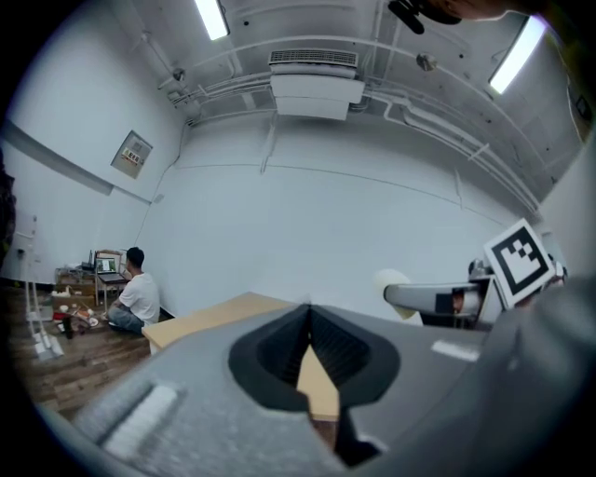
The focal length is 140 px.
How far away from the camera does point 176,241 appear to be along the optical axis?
1.27 meters

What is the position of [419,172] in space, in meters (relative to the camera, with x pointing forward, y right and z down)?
(1.288, 1.407, -0.776)

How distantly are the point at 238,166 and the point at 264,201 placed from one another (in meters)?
0.56

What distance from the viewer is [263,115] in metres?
1.51

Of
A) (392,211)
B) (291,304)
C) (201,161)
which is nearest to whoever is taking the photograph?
(291,304)

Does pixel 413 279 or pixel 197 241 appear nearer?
pixel 413 279

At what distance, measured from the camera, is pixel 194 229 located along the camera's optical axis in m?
1.28

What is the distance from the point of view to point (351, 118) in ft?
4.76

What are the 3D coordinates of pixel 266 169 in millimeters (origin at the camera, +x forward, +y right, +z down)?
(1354, -357, -718)

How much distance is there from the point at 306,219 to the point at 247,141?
4.067ft

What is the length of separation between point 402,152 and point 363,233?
122.8cm

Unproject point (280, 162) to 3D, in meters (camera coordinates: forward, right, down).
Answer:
(1.361, -0.213, -0.792)

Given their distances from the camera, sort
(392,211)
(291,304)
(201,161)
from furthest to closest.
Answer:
(201,161)
(392,211)
(291,304)

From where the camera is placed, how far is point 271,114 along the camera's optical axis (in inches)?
59.22

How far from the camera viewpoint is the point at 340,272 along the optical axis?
1.15 m

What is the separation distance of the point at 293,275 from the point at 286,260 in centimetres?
14.3

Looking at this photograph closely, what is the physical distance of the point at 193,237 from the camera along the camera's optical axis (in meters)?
1.27

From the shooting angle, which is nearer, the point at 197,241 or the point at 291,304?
the point at 291,304

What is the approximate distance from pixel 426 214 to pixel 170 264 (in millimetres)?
2846

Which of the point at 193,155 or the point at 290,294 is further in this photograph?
the point at 193,155

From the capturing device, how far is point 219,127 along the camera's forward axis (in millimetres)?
1524

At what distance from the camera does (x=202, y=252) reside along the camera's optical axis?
1234mm

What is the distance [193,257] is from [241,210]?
71.4 centimetres
